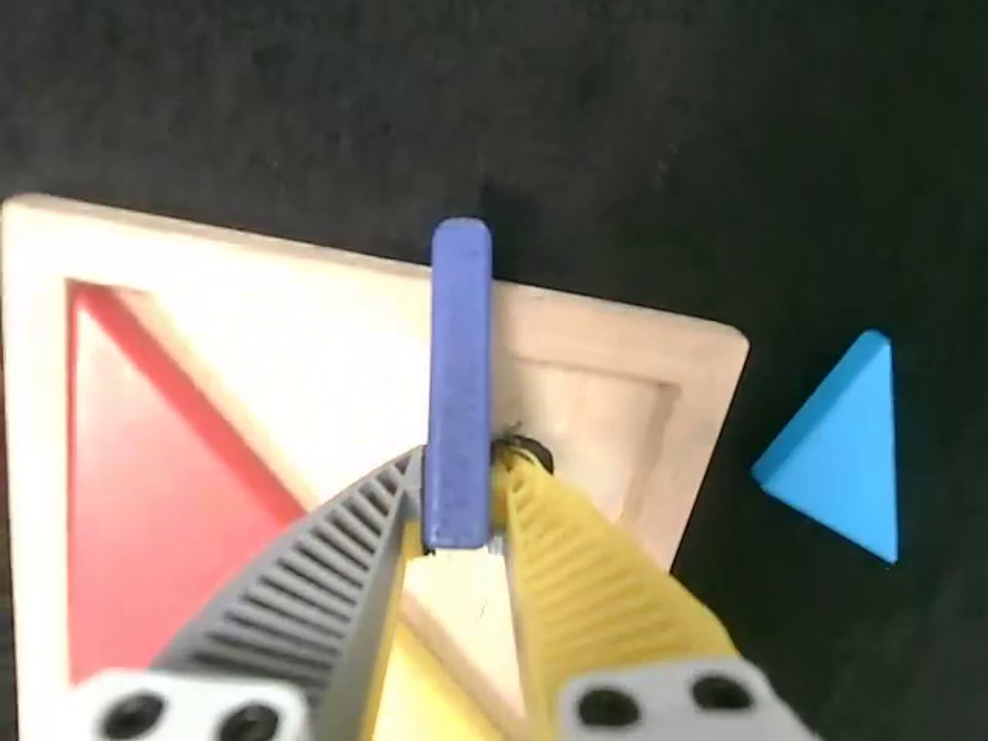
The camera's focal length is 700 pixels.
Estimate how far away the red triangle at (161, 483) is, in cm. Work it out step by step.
True span ~ 3.5 cm
Endpoints: (68, 483), (283, 483)
Span in pixels = 283 - 68 = 215 px
Depth = focal length * true span / span in pixels = 700 * 3.5 / 215 = 11.4 cm
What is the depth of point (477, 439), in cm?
10.5
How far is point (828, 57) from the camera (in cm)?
10.1
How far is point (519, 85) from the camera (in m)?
0.100
